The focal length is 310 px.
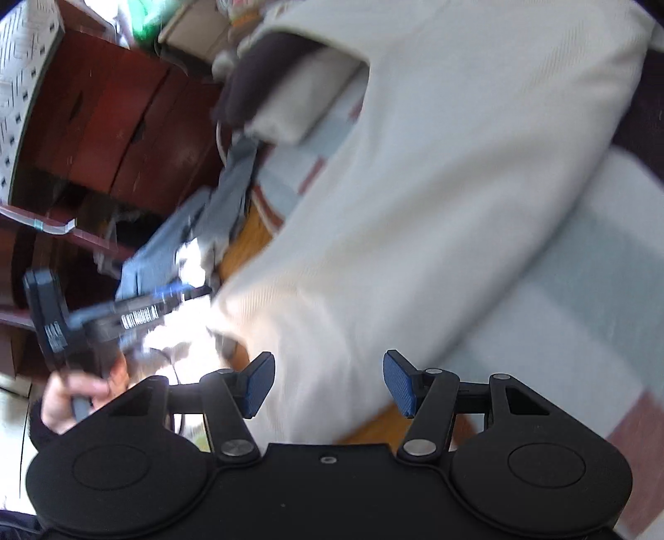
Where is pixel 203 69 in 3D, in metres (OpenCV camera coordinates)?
(-0.373, -0.661, 0.711)

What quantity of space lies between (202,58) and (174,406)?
39.42 inches

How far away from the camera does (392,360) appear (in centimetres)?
11.7

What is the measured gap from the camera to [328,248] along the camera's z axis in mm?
272

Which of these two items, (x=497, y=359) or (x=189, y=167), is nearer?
(x=497, y=359)

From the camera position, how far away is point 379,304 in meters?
0.22

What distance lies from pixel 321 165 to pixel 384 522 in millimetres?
373

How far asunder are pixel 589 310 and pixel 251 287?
1.002 ft

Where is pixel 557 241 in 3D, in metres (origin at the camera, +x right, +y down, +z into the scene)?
(0.137, -0.028, 0.145)

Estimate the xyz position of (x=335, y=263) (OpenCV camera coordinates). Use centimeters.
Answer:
(0.8, -2.2, 26.4)

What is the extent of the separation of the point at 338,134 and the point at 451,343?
29.2cm

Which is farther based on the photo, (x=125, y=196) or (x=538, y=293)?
(x=125, y=196)

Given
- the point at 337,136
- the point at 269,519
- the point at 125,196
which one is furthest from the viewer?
the point at 125,196

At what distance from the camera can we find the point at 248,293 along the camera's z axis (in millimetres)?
329

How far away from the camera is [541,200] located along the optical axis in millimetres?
151

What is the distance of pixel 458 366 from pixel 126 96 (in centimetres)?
79.8

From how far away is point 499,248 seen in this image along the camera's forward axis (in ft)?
0.55

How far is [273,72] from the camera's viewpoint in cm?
34.3

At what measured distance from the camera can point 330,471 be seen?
2.00 inches

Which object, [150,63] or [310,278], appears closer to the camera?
[310,278]

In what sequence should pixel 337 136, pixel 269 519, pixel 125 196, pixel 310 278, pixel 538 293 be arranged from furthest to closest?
pixel 125 196 > pixel 337 136 > pixel 310 278 > pixel 538 293 > pixel 269 519

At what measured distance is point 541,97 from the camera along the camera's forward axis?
15.3cm

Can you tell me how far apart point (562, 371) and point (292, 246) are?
265 millimetres
